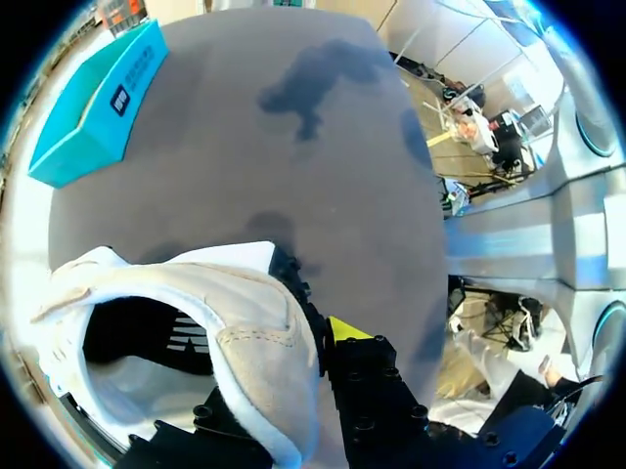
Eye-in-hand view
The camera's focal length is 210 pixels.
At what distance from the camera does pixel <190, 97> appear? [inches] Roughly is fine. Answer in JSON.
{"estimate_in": 11}

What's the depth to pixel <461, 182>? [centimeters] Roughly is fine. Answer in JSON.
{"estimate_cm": 91}

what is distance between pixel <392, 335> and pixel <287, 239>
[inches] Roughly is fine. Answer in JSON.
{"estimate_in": 10}

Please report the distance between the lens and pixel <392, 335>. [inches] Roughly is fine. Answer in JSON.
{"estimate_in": 13}

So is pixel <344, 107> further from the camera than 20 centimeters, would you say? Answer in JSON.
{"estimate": true}

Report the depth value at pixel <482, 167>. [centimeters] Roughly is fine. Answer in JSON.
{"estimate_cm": 154}

